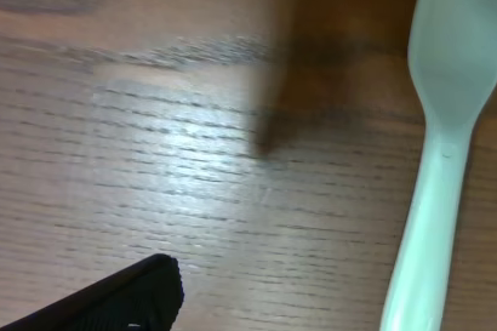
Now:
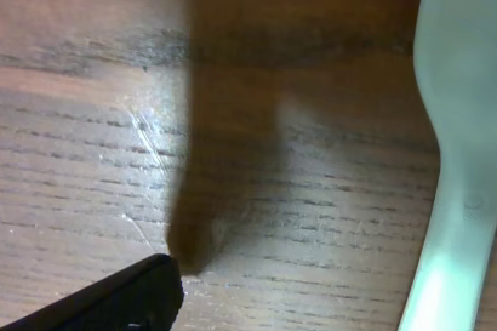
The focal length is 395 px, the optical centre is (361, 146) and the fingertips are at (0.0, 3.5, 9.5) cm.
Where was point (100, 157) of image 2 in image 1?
[183, 130]
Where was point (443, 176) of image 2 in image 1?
[427, 135]
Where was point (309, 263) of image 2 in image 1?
[328, 213]
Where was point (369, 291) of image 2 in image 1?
[373, 236]
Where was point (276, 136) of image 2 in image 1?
[312, 113]
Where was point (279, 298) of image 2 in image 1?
[304, 245]
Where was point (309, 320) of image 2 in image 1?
[326, 264]
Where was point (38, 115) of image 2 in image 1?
[142, 99]
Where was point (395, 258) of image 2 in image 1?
[393, 208]
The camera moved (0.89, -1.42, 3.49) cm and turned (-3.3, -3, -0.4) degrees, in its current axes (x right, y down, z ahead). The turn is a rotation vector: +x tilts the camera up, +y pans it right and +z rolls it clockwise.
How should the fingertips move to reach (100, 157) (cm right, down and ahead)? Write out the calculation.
In image 1: (183, 130)
Lens distortion: small
Without the rotation = (183, 130) rotated by (3.3, 3, 0.4) degrees = (207, 107)
Parallax in x = 207 - 100 = 107 px
Pixels from centre = 207 - 361 = -154 px
Depth = (focal length * move right - pixels from centre * move ahead) / parallax = (395 * 0.89 - (-154) * 3.49) / 107 = (351.55 - (-537.46)) / 107 = 889.01 / 107 = 8.3 cm
Right of the camera = (x - centre x) * depth / focal length = (100 - 361) * 8.3 / 395 = -5.5 cm
Down from the camera = (y - centre y) * depth / focal length = (157 - 146) * 8.3 / 395 = 0.2 cm
Offset = (right, down, depth) - fingertips = (-5.5, 0.2, 8.3) - (0.0, 3.5, 9.5) = (-5.5, -3.3, -1.2) cm
Would closing now pinch that exact spot? no
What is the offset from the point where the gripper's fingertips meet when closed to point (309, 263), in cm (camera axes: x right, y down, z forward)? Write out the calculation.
In image 1: (328, 213)
Lens distortion: small
Without the rotation = (328, 213) rotated by (3.3, 3, 0.4) degrees = (349, 189)
Parallax in y = 189 - 263 = -74 px
Pixels from centre = 189 - 146 = 43 px
Depth = (focal length * move down - pixels from centre * move ahead) / parallax = (395 * (-1.42) - 43 * 3.49) / (-74) = (-560.9 - 150.07) / (-74) = -710.97 / (-74) = 9.6 cm
Right of the camera = (x - centre x) * depth / focal length = (309 - 361) * 9.6 / 395 = -1.3 cm
Down from the camera = (y - centre y) * depth / focal length = (263 - 146) * 9.6 / 395 = 2.8 cm
Offset = (right, down, depth) - fingertips = (-1.3, 2.8, 9.6) - (0.0, 3.5, 9.5) = (-1.3, -0.7, 0.1) cm
Would closing now pinch that exact spot? yes
